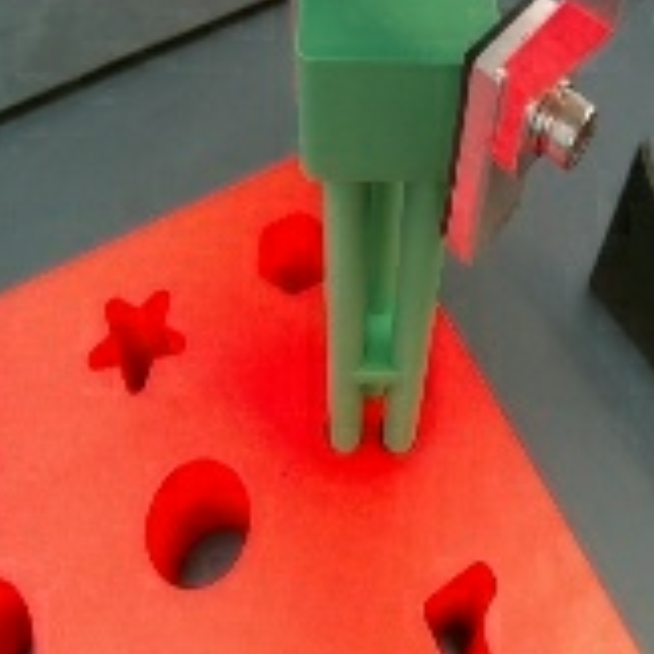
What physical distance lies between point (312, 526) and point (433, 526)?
0.042m

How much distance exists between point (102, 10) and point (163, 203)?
0.373ft

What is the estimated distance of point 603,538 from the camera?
0.878 feet

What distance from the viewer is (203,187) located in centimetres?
35.7

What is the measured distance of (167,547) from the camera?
24.5cm

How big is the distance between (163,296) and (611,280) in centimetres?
21.4

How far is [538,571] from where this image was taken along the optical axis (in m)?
0.212

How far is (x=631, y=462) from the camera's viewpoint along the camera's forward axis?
0.282 metres

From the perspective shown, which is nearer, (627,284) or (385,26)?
(385,26)

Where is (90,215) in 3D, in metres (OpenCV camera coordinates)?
(-0.129, -0.046, 0.350)

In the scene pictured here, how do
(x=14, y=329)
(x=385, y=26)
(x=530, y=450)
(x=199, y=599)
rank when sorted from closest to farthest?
(x=385, y=26), (x=199, y=599), (x=14, y=329), (x=530, y=450)

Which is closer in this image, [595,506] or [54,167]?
[595,506]

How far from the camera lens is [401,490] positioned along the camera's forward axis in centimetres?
22.7

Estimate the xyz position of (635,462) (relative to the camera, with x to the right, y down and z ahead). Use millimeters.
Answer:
(140, 46, 282)

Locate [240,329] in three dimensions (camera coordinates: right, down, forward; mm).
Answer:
(-35, 0, 258)

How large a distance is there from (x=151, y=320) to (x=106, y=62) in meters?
0.185

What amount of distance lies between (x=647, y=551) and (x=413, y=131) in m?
0.205

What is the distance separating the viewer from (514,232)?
0.342 m

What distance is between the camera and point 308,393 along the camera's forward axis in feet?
0.801

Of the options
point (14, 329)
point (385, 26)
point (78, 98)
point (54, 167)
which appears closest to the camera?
point (385, 26)

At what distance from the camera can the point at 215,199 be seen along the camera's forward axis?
11.34 inches

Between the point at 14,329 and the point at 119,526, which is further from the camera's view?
the point at 14,329

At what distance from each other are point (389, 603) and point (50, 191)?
0.859ft
